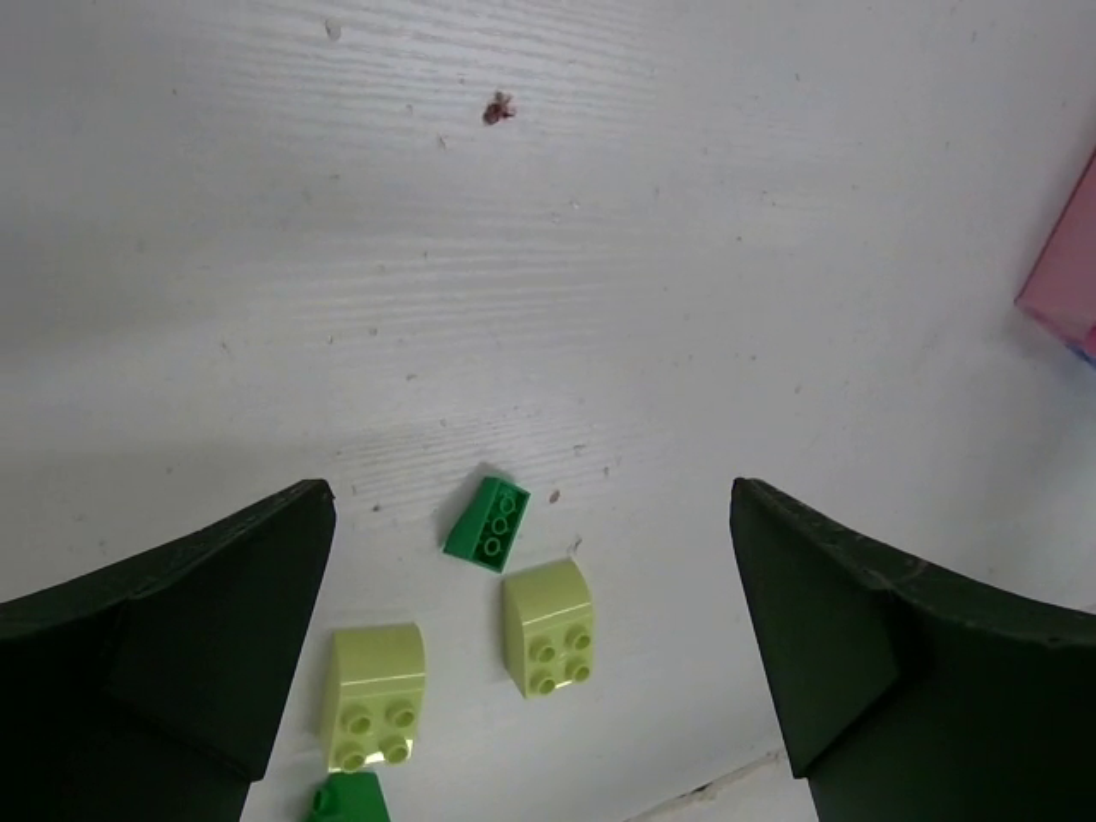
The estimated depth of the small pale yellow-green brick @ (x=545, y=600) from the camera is 27 cm.
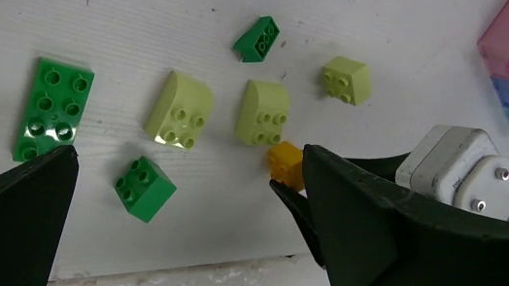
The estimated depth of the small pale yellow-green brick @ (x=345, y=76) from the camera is 31 cm.
